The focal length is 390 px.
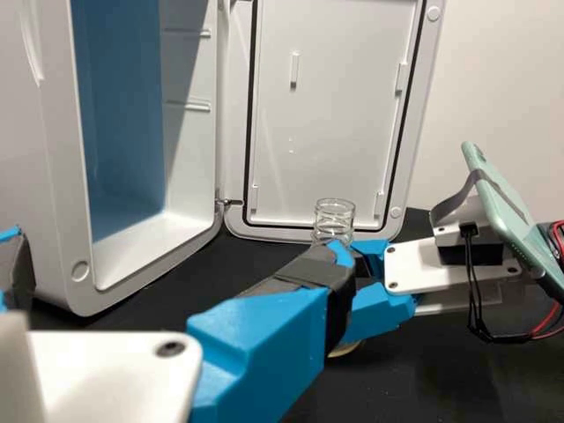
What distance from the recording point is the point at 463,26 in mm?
636

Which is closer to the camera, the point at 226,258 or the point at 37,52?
the point at 37,52

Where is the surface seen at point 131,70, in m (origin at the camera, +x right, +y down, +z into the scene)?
(-0.197, -0.188, 0.528)

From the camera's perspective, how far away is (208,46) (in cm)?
48.2

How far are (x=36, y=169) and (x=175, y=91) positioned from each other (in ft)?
0.804

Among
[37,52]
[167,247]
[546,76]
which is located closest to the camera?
[37,52]

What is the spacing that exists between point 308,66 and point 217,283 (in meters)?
0.293

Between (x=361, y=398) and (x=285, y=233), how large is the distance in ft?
0.954

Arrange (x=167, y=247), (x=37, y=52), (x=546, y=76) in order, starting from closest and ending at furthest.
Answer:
(x=37, y=52) → (x=167, y=247) → (x=546, y=76)

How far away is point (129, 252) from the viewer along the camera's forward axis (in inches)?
17.77

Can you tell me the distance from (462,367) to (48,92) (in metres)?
0.401

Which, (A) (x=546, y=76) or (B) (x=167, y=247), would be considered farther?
(A) (x=546, y=76)

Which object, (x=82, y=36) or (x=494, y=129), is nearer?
(x=82, y=36)

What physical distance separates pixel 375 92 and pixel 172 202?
0.320 meters

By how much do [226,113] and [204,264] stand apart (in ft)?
0.648

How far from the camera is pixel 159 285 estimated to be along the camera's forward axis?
1.451ft

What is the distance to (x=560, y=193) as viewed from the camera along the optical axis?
66.7 centimetres

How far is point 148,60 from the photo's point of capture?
1.690 feet

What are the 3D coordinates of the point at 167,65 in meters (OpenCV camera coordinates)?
(-0.143, -0.188, 0.508)

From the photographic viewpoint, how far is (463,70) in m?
0.658

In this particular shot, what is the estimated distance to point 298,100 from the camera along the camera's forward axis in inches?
20.34

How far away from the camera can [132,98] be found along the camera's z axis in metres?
0.540

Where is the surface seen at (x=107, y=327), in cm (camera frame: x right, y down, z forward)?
(-16.1, 10.6, 37.0)
